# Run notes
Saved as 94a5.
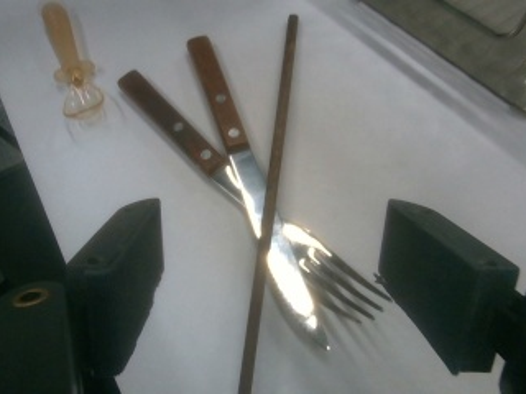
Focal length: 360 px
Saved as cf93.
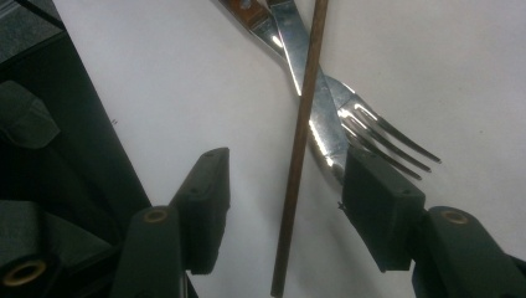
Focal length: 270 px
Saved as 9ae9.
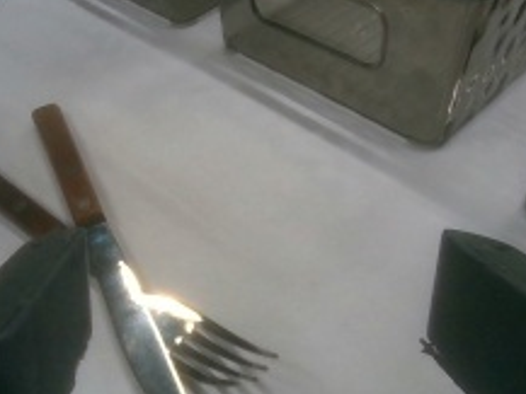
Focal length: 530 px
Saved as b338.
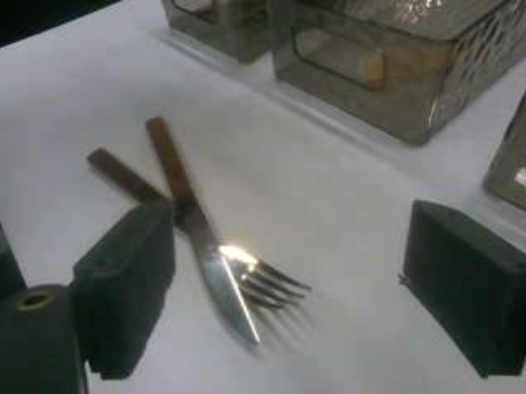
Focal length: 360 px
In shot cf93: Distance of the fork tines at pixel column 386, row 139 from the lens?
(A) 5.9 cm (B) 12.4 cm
B
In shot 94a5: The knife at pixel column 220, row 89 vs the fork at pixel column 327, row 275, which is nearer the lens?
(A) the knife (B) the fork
B
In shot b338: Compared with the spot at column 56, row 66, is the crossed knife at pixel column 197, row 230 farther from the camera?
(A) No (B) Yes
A
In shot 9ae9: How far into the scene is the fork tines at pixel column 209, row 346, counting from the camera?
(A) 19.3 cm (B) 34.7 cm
A
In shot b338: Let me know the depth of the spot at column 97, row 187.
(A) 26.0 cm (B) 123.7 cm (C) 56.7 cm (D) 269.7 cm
A
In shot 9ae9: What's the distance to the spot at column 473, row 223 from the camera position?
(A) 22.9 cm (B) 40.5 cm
A
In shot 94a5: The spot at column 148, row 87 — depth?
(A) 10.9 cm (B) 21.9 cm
B
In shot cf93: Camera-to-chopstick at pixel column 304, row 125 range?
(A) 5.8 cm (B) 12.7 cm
B
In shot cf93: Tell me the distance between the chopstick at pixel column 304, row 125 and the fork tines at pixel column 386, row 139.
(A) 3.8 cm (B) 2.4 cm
A
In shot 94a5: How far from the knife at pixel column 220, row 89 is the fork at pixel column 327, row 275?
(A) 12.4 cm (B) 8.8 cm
A
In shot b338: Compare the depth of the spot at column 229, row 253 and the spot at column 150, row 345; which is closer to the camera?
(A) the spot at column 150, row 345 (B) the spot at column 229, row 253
A
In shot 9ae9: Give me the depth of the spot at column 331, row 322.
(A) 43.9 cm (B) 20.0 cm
B
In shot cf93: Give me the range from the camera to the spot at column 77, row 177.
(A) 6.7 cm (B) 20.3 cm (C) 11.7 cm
B
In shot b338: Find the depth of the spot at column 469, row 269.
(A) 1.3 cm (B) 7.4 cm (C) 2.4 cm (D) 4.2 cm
B
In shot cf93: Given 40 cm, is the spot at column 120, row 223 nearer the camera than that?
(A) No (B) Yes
B
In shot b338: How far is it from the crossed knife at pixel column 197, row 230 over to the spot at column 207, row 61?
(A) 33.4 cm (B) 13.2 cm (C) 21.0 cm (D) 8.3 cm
C
